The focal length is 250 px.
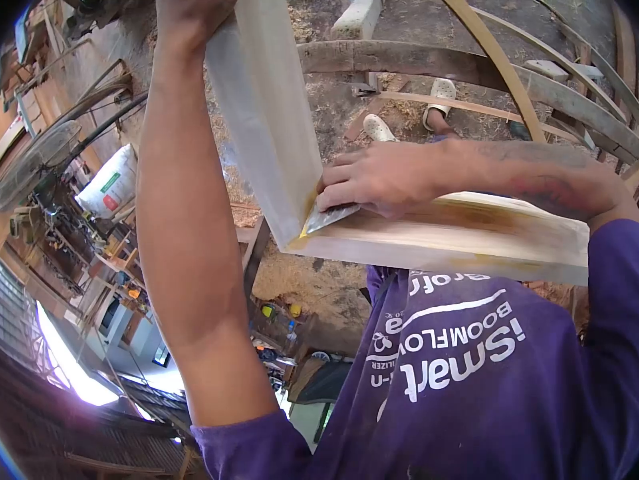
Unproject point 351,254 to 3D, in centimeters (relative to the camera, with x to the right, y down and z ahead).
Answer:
(4.4, 1.9, 33.3)

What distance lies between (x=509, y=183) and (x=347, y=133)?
1113 mm

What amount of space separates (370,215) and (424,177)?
106 mm

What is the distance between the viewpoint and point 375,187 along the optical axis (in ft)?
0.767

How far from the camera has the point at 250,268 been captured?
5.684 feet

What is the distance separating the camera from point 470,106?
0.630 m

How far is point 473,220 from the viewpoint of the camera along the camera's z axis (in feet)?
0.921

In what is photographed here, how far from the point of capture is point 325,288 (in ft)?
8.292

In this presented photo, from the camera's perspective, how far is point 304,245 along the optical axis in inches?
13.38

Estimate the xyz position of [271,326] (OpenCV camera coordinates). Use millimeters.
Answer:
(-450, 809, 2180)

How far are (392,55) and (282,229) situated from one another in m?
0.283

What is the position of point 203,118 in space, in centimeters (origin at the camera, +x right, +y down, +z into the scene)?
(-8.5, -8.9, 15.0)

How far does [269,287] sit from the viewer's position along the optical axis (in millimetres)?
2360

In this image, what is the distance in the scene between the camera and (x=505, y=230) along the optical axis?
0.260 meters

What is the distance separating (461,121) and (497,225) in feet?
3.218

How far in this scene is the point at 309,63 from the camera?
29.0 centimetres
